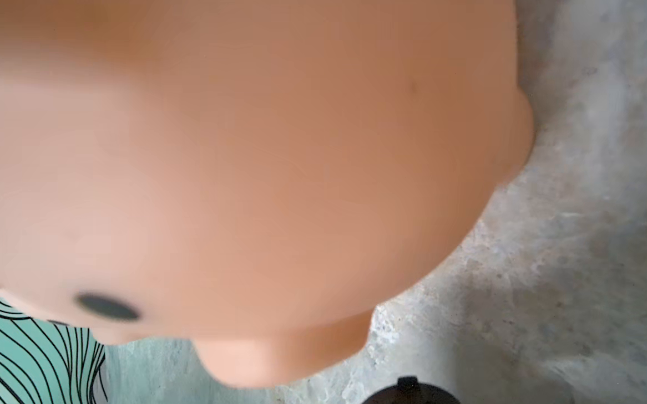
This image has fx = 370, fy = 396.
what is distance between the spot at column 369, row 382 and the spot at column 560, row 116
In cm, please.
about 10.4 cm
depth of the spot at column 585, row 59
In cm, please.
about 7.6 cm
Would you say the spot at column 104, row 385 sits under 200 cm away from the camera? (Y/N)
Y
